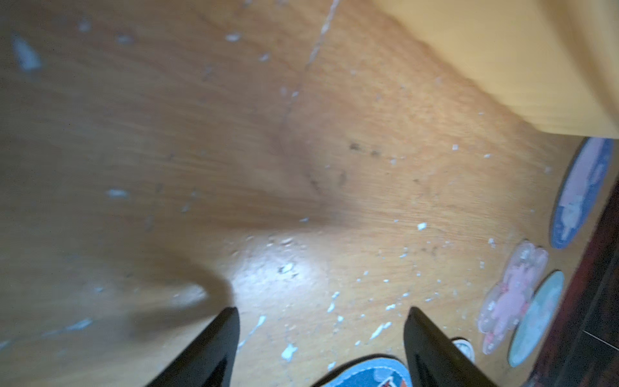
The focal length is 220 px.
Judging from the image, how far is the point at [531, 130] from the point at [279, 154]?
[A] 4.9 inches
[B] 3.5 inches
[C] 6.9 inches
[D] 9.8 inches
D
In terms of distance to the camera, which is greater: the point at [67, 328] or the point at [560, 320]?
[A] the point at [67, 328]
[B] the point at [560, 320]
B
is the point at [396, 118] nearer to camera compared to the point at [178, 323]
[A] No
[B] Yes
A
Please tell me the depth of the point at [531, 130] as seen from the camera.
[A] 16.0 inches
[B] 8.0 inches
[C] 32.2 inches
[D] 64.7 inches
B
